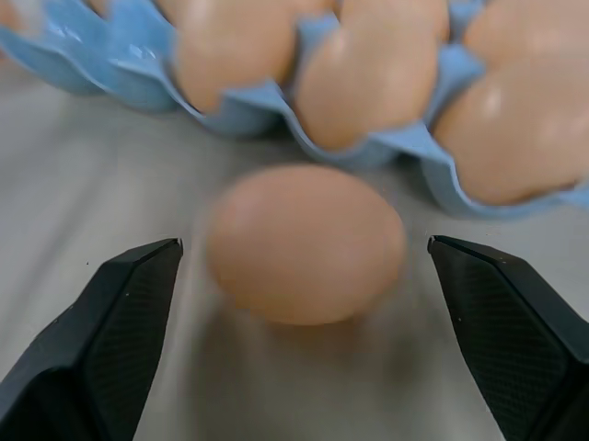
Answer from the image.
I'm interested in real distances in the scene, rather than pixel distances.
| d(the spot at pixel (112, 81), the spot at pixel (581, 179)) | 6 in. |
| the spot at pixel (112, 81) depth beyond the spot at pixel (582, 172) | 2 in. |
| the spot at pixel (365, 255) camera range | 3 in. |
| the spot at pixel (581, 179) camera depth | 4 in. |
